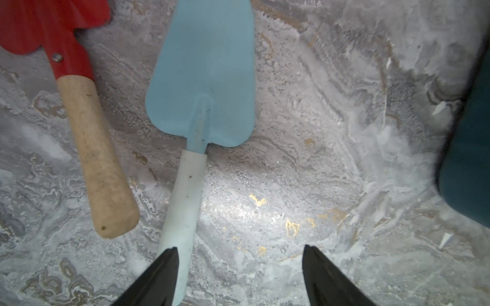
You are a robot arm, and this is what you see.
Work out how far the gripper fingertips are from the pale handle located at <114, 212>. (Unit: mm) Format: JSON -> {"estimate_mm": 73}
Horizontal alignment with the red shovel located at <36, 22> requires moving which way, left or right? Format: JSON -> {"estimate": "left"}
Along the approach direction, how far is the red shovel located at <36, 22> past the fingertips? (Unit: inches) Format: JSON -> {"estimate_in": 2.3}
